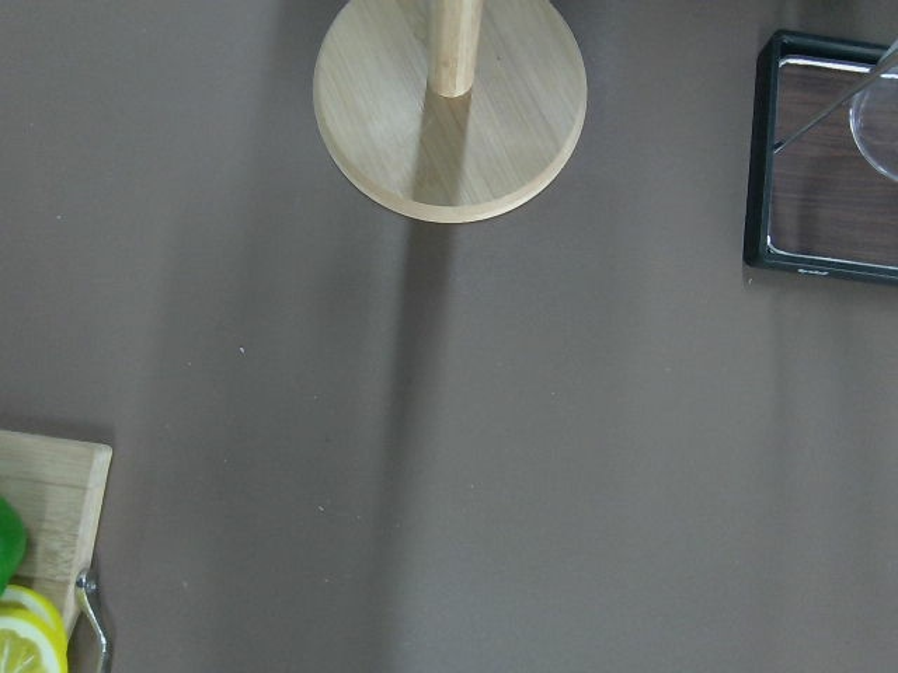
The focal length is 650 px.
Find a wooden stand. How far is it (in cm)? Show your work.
Position in the image: (463, 147)
Edge pixels: (316, 111), (584, 111)
Apparent span = 584 - 316 = 268 px
Physical span ≈ 14.7 cm
Depth = focal length * physical span / apparent span = 650 * 14.7 / 268 = 35.7 cm
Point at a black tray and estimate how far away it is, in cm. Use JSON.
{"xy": [821, 213], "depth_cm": 35.7}
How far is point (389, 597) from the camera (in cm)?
32.8
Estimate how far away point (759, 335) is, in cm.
35.2
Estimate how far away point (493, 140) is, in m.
0.352
